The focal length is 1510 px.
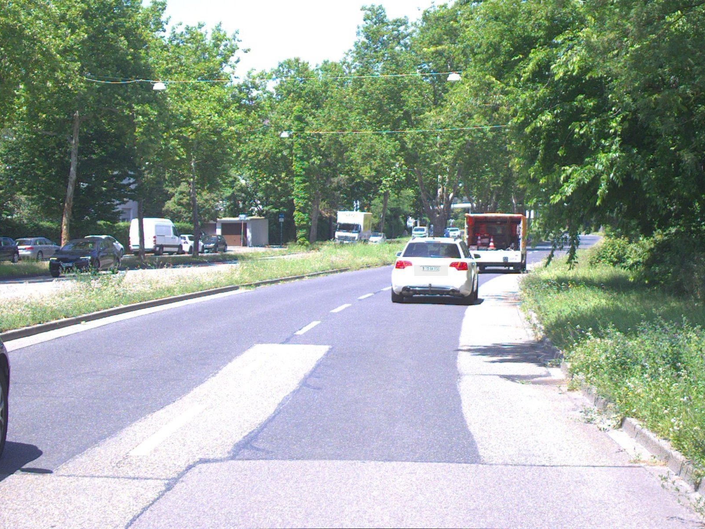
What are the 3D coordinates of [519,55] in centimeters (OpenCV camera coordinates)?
(351, -436, 3168)

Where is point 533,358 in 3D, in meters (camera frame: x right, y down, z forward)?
(2.11, 1.09, 17.54)

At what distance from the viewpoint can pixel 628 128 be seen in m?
30.5

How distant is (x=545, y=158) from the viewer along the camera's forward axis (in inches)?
1195

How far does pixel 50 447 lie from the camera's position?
33.1 ft

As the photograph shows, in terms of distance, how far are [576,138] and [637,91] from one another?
2.45 m

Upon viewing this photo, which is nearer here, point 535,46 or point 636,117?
point 636,117

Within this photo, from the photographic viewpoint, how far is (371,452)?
10058 millimetres

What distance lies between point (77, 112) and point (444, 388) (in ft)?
190

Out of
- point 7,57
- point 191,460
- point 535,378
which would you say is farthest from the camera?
point 7,57

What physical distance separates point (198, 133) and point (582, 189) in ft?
145

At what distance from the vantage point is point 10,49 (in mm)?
49044

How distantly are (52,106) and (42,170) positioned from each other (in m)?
3.66

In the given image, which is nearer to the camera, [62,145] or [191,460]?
[191,460]

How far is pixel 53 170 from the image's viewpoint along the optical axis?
69.3m

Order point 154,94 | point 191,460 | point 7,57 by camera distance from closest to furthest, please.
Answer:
point 191,460, point 7,57, point 154,94

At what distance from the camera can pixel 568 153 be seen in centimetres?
3131

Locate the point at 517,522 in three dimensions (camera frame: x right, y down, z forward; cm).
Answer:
(84, 131, 769)

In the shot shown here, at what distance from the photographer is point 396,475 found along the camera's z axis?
909 centimetres

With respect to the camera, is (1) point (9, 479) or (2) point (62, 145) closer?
(1) point (9, 479)

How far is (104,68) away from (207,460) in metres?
57.0

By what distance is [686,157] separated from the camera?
29.1 meters

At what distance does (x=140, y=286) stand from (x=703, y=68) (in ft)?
35.2
